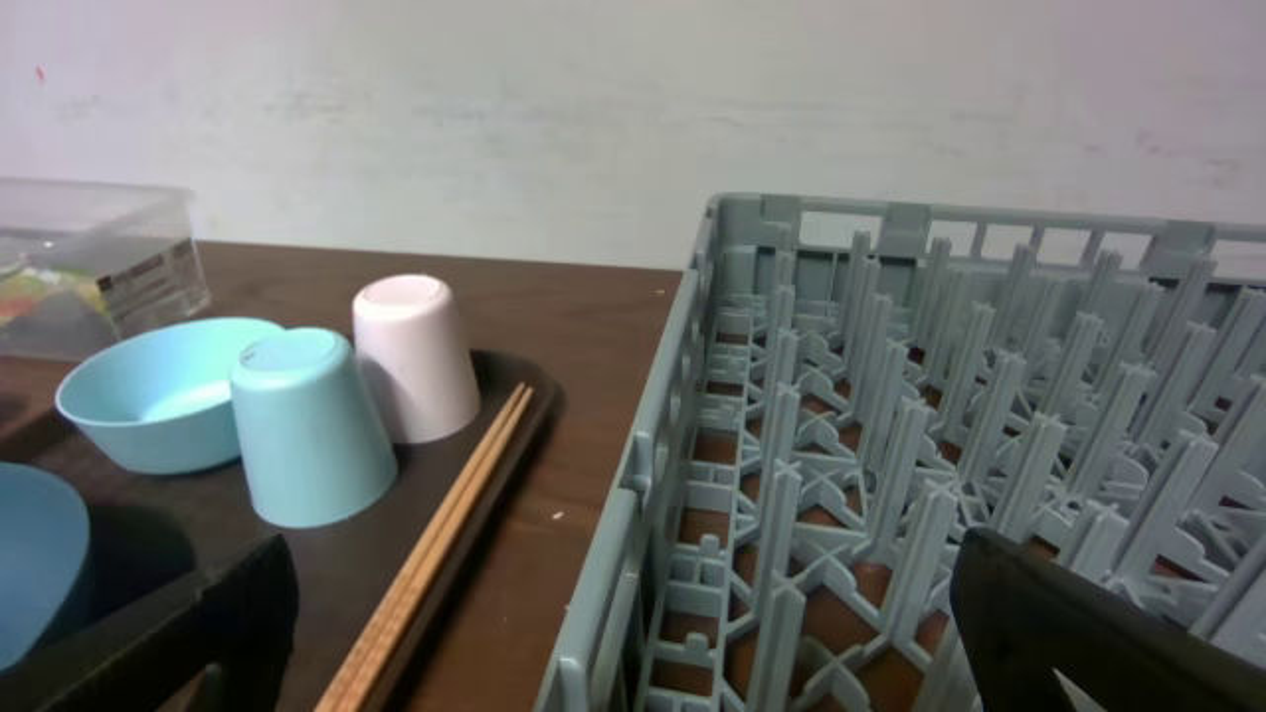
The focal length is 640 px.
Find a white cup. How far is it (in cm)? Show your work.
Position in the image: (410, 335)
Endpoints: (389, 277), (439, 437)
Size in pixels = sqrt((439 - 389)^2 + (437 - 277)^2) = 168 px
True size: about 10.0 cm
Depth = focal length * true size / size in pixels = 640 * 10.0 / 168 = 38.1 cm
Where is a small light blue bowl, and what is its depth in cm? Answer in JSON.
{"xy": [143, 396], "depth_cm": 40.4}
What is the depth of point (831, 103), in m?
0.526
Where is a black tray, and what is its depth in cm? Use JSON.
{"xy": [186, 513], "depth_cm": 33.5}
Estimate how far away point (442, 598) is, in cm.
28.6
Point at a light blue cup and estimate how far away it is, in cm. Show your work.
Position in the image: (319, 457)
Endpoints: (275, 334), (336, 518)
Size in pixels = sqrt((336 - 275)^2 + (518 - 334)^2) = 194 px
True size: about 9.8 cm
Depth = focal length * true size / size in pixels = 640 * 9.8 / 194 = 32.3 cm
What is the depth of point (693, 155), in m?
0.566
